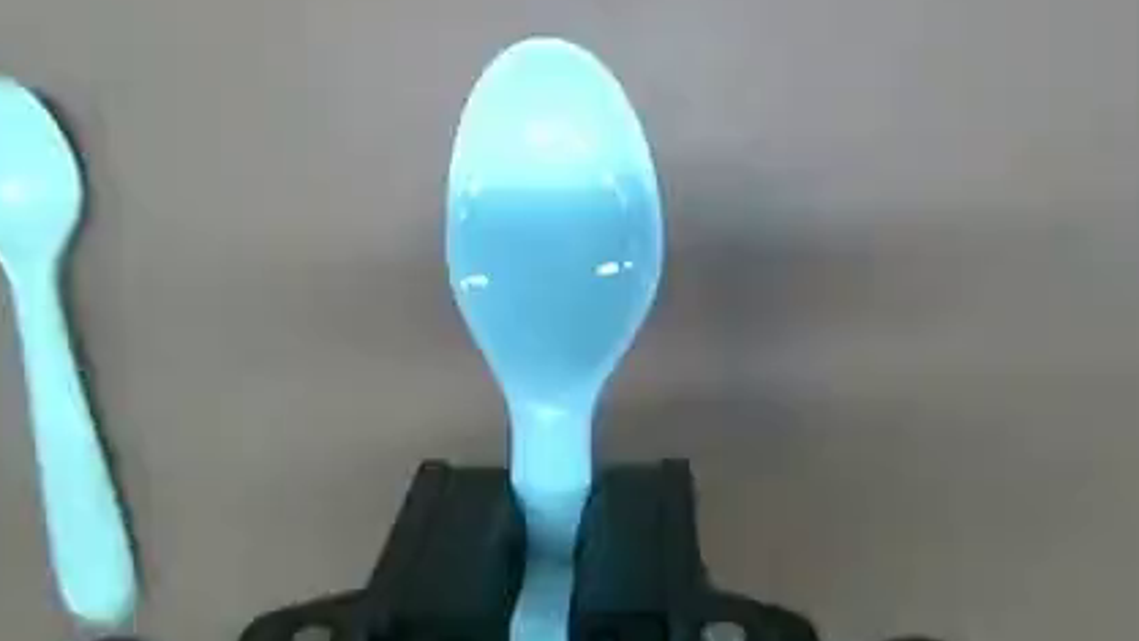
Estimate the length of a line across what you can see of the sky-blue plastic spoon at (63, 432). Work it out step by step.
True size ~ 16.0 cm
Edge pixels: (4, 80), (95, 623)
Size in pixels = sqrt((95 - 4)**2 + (623 - 80)**2) = 551 px
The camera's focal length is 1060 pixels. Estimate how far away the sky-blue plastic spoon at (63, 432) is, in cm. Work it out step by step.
Distance = focal length * true size / size in pixels = 1060 * 16.0 / 551 = 30.8 cm
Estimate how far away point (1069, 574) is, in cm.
30.3
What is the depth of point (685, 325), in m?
0.303
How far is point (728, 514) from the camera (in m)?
0.304
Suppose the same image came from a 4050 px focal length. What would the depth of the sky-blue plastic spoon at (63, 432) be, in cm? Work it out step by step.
Distance = focal length * true size / size in pixels = 4050 * 16.0 / 551 = 117.6 cm
